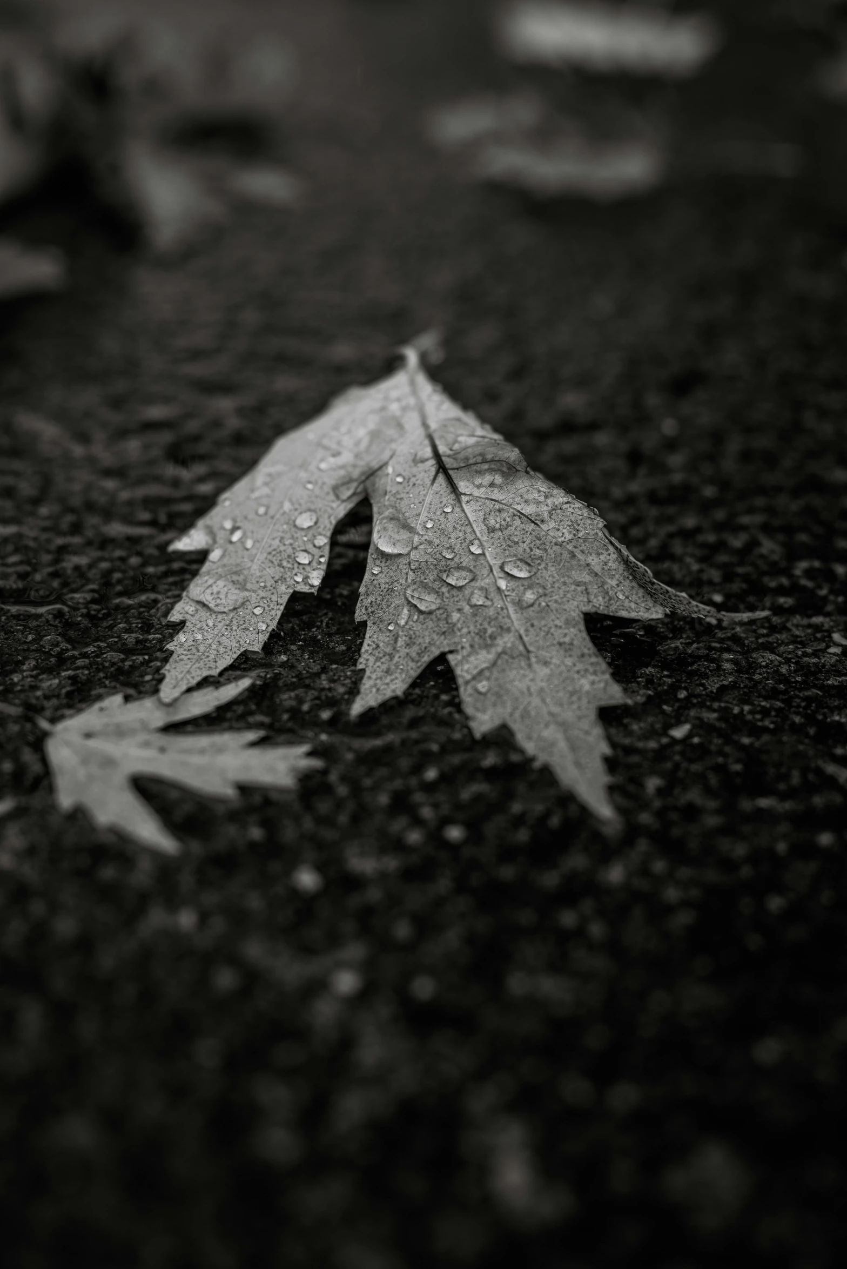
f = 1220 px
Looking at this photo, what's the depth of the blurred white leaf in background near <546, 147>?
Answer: about 40.3 cm
